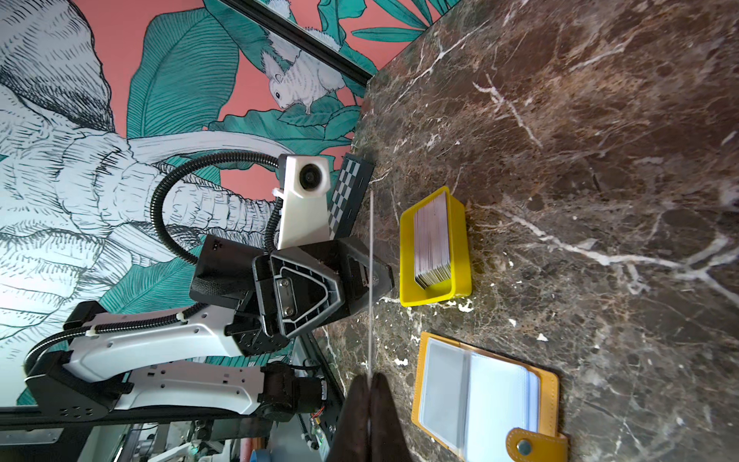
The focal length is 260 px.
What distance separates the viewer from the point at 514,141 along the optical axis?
29.7 centimetres

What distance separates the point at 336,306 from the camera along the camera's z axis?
0.162m

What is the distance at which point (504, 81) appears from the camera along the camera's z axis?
0.331m

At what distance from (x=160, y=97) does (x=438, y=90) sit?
642 millimetres

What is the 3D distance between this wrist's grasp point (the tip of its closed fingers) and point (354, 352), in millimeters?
430

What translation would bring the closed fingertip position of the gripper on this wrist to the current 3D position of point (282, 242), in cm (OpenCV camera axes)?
(-7.7, -4.8, 14.3)

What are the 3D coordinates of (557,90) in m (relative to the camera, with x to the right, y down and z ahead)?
(0.197, -0.145, 0.268)

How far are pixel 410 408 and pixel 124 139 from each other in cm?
79.2

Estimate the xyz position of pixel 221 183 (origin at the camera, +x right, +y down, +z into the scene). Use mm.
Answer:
(-391, -142, 695)

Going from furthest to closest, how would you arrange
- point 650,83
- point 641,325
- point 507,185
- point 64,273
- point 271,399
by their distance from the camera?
1. point 64,273
2. point 271,399
3. point 507,185
4. point 650,83
5. point 641,325

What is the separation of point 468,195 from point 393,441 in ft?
1.055

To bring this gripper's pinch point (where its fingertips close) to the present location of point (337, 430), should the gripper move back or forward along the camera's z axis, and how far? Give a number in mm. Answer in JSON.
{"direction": "back", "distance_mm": 29}

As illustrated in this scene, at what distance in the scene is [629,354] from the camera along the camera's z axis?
0.589ft

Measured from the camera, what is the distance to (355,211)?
0.629 metres

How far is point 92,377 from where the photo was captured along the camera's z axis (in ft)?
0.991

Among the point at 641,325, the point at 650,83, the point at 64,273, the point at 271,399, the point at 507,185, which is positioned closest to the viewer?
the point at 641,325

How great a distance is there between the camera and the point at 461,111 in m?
0.389

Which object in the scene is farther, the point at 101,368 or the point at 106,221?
the point at 106,221

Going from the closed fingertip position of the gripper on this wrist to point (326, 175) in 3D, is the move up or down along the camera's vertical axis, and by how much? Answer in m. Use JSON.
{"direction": "up", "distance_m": 0.103}

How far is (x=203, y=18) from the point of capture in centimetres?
63.2

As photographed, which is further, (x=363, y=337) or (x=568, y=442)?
(x=363, y=337)

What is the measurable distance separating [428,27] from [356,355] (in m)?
0.640

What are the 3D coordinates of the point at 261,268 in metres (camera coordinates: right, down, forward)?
(-0.089, 0.023, 0.217)

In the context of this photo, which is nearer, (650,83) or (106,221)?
(650,83)

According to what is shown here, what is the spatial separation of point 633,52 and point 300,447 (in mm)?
807

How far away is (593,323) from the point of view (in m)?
0.201

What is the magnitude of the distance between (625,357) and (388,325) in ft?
0.956
